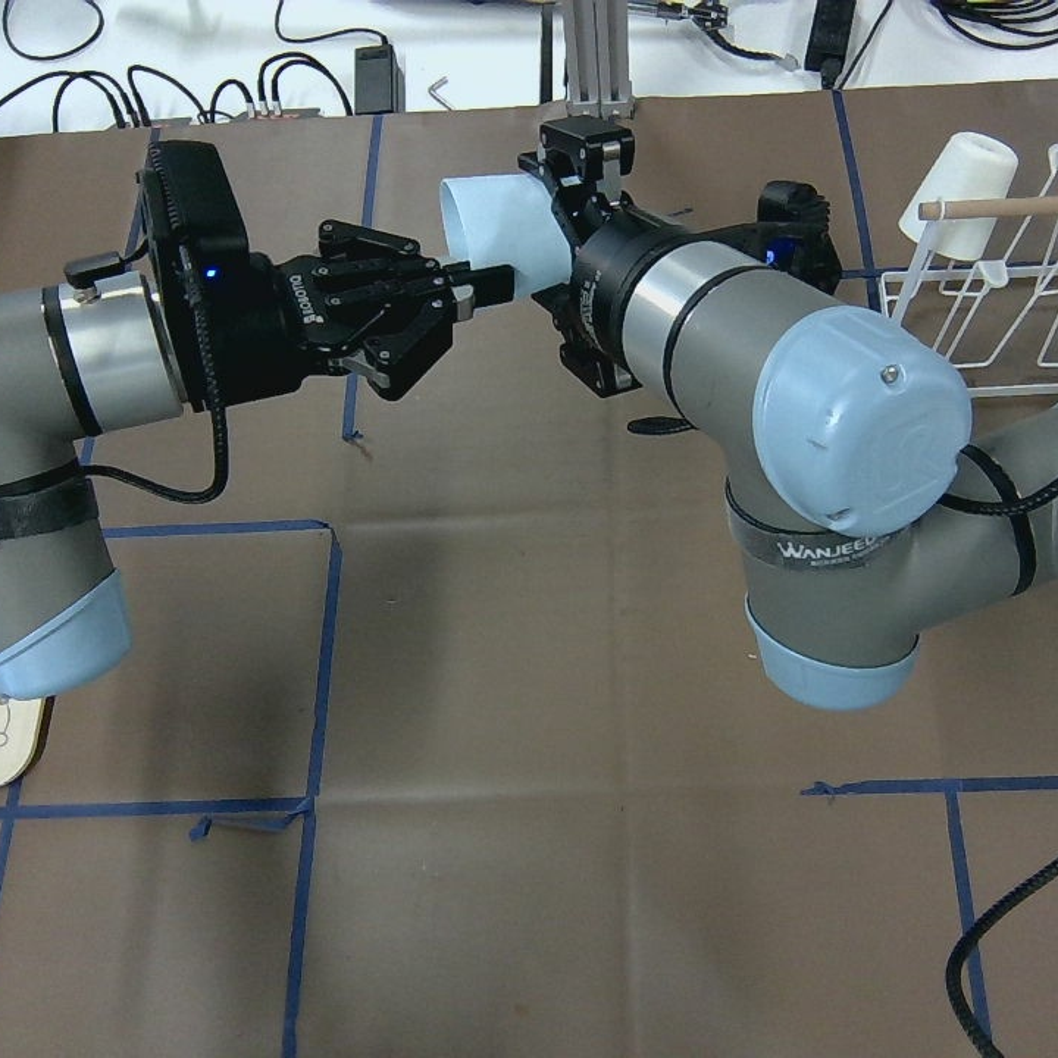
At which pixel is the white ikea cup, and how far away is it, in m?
(972, 166), 0.819 m
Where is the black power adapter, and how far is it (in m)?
(378, 78), 1.209 m
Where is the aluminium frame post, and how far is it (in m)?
(598, 85), 1.034 m
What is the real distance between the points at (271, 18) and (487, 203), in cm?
91.4
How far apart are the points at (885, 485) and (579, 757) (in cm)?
48.2
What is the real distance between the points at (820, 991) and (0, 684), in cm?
55.9
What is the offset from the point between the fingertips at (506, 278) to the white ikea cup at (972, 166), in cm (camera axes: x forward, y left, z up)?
23.7, -35.1, 14.7
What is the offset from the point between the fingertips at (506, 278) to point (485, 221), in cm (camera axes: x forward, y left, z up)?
-1.7, 1.0, 2.7
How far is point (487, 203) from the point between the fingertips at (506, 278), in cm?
4.2
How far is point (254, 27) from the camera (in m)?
1.275
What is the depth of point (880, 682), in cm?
46.9
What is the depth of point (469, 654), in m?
0.838
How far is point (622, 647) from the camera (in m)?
0.834
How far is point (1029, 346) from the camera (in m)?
0.921
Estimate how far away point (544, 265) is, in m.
0.590
